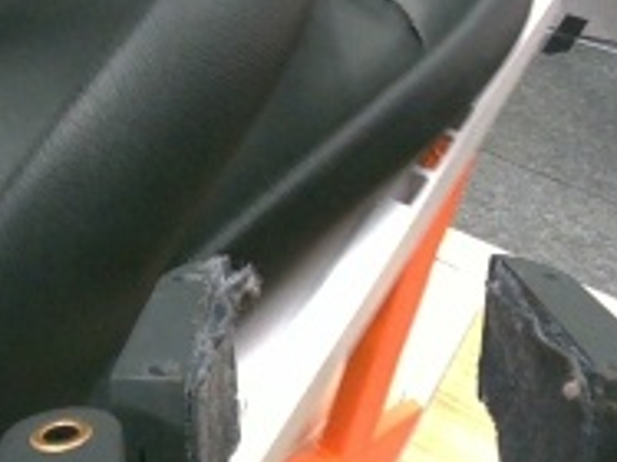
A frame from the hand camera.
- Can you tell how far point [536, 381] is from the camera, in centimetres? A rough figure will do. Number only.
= 8
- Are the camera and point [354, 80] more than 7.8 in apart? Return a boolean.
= False
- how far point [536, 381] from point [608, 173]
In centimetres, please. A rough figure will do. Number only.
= 128
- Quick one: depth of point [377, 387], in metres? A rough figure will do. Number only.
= 0.19
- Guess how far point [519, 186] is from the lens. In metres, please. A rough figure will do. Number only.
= 1.25
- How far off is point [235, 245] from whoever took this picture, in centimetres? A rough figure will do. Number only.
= 13
